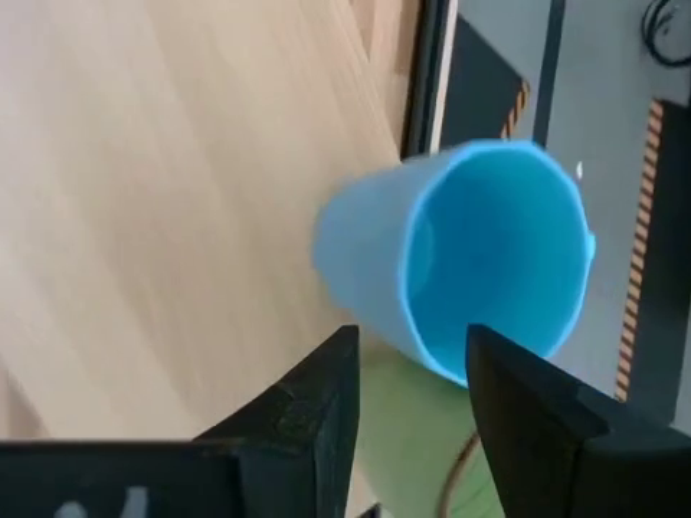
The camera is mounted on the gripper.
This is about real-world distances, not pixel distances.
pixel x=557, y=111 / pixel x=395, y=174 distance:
1.72 meters.
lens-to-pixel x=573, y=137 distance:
1.70 meters.
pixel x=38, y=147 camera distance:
0.19 meters.
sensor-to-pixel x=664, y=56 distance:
1.85 meters.
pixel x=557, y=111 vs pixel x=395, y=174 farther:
Pixel x=557, y=111.
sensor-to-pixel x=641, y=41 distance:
1.81 meters.
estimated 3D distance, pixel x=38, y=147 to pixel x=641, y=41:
2.26 meters.
